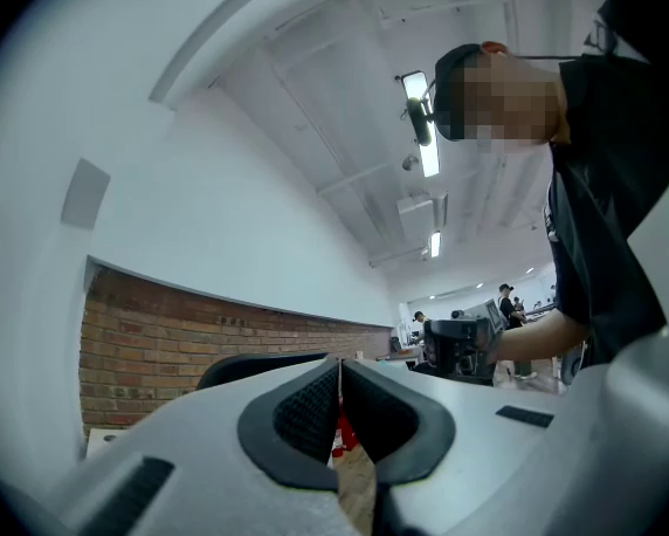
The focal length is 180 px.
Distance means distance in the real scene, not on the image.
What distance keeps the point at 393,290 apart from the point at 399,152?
3830 millimetres

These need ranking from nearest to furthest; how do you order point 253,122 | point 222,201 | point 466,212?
1. point 222,201
2. point 253,122
3. point 466,212

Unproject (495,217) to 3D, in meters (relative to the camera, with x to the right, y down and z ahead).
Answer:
(4.221, -1.372, 3.582)

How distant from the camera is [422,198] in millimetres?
2366

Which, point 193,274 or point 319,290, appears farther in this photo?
point 319,290

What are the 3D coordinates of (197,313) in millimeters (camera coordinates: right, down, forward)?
(-760, 245, 823)

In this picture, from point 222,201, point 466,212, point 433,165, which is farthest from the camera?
point 466,212

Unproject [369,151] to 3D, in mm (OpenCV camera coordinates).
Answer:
(456, -1576, 2118)

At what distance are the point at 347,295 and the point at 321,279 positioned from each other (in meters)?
0.70

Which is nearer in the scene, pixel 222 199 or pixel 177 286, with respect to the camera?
pixel 177 286

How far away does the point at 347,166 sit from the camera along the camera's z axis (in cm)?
230.4

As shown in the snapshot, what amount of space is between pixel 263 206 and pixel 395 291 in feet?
14.91

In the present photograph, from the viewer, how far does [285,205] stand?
5.569 feet

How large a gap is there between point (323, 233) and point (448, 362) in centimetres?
216.1

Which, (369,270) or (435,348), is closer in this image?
(435,348)

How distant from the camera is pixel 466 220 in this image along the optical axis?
3.77 m

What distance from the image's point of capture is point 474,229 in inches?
162.88

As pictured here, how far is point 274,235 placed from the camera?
144.0cm

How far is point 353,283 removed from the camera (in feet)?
9.31

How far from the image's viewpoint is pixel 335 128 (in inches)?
70.82

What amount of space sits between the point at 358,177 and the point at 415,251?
2.35 meters

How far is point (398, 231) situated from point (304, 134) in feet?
9.33

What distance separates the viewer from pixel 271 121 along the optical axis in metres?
1.48
